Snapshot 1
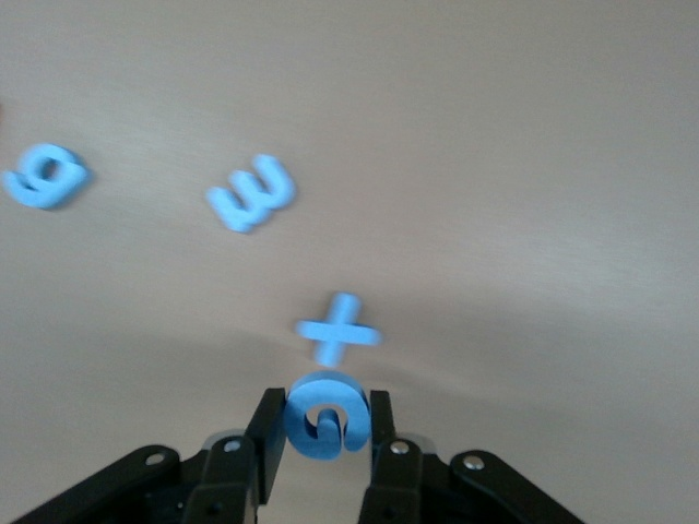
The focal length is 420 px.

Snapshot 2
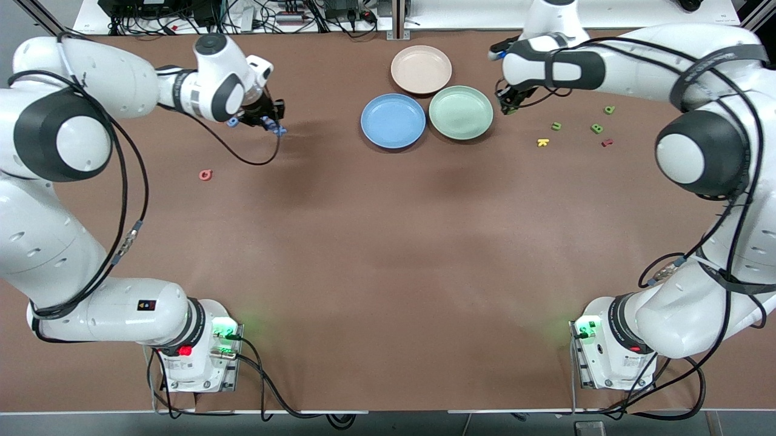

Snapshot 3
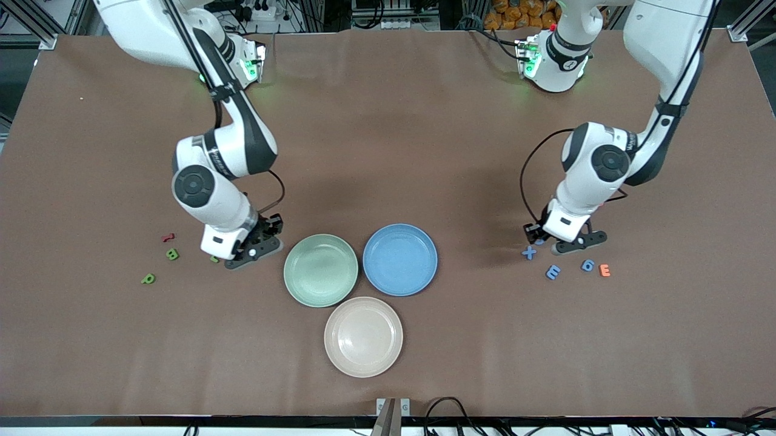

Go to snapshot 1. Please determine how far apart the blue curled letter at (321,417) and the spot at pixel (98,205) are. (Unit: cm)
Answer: 15.2 centimetres
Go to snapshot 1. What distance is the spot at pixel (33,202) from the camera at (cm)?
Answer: 19.9 centimetres
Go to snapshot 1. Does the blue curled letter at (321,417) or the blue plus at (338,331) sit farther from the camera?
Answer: the blue plus
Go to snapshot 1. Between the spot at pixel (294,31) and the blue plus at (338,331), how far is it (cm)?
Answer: 15.1 centimetres
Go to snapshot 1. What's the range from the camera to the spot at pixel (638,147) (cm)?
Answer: 22.3 centimetres
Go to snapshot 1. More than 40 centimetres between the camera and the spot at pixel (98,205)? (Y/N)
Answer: N
